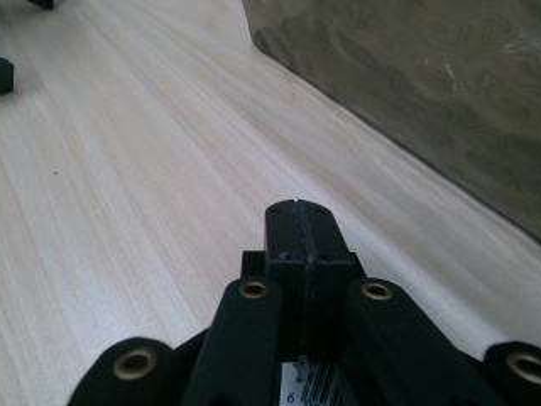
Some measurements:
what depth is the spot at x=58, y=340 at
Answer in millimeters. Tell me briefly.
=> The range from the camera to the spot at x=58, y=340 is 133 millimeters.
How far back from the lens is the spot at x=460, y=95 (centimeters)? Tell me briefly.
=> From the lens, the spot at x=460, y=95 is about 11.0 centimeters away.
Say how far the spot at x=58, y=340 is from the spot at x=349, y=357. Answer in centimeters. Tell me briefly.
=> The spot at x=58, y=340 and the spot at x=349, y=357 sit about 11.5 centimeters from each other.
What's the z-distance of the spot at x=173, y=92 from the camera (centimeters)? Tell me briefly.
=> Looking through the camera, the spot at x=173, y=92 is about 18.9 centimeters away.
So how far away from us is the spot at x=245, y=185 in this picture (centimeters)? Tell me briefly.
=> The camera is separated from the spot at x=245, y=185 by 15.5 centimeters.
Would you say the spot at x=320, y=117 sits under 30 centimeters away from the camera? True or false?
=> True
